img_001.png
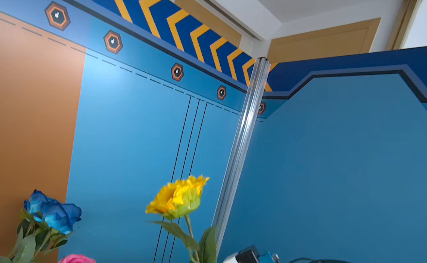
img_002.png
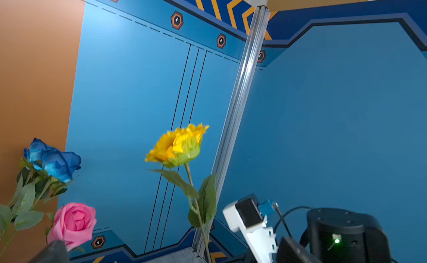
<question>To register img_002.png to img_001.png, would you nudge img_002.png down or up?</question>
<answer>down</answer>
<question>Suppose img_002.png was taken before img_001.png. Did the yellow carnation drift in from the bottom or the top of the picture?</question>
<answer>the top</answer>
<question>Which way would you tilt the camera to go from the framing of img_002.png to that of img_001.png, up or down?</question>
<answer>up</answer>
